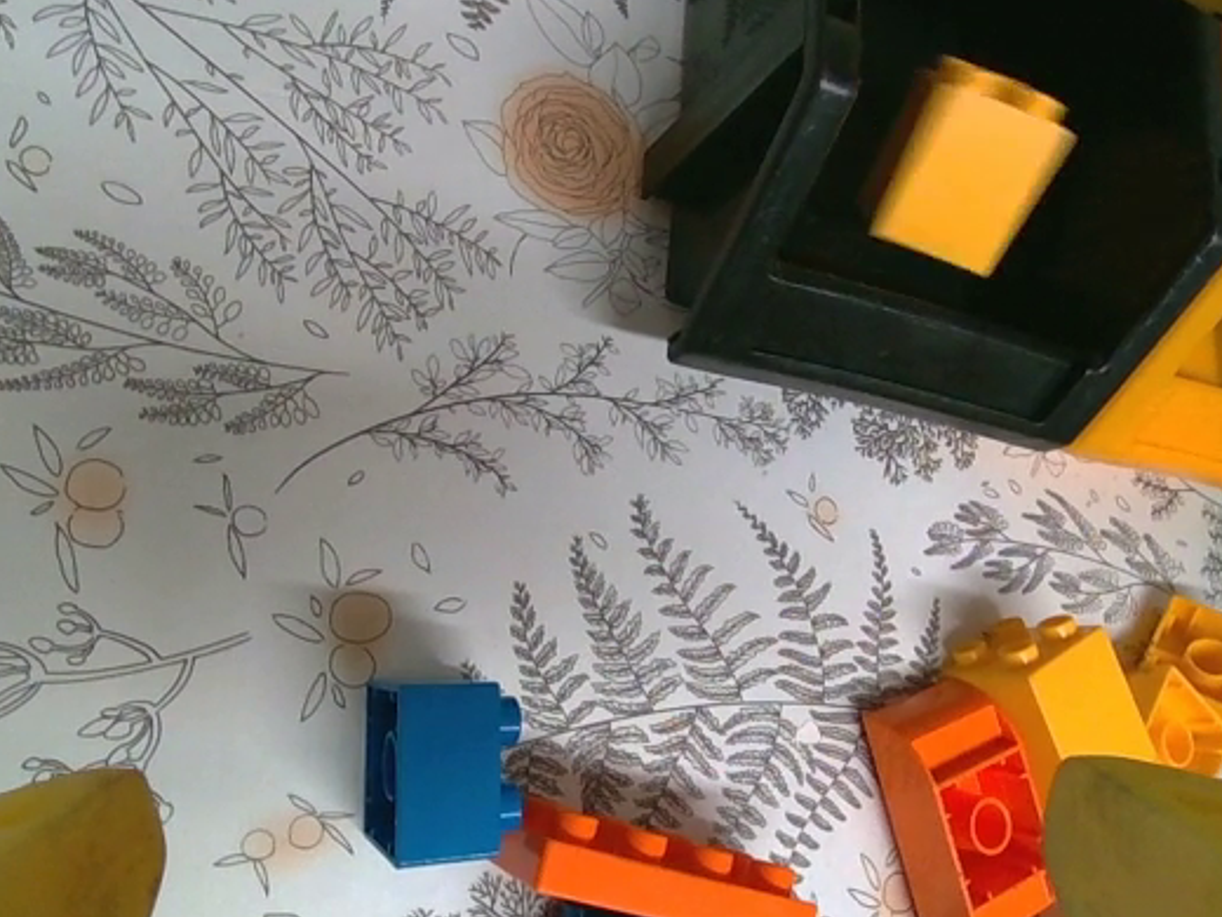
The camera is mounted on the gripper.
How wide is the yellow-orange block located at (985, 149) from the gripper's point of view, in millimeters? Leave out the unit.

37

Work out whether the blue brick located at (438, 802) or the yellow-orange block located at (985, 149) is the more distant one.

yellow-orange block

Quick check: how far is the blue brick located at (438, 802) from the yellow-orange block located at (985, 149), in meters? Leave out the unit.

0.188

